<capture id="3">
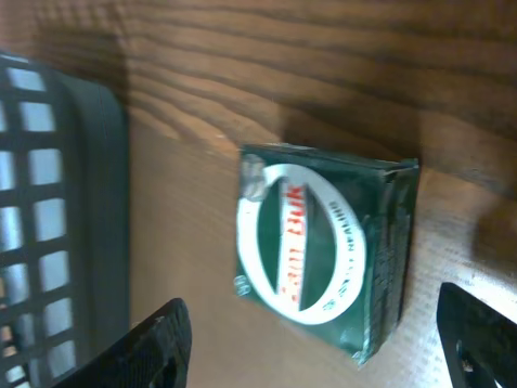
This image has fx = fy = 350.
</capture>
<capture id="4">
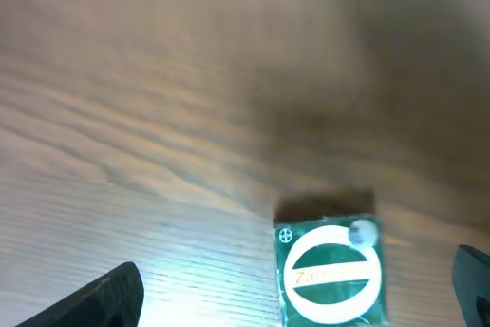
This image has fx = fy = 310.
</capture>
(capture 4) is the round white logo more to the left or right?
right

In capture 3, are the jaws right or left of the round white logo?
left

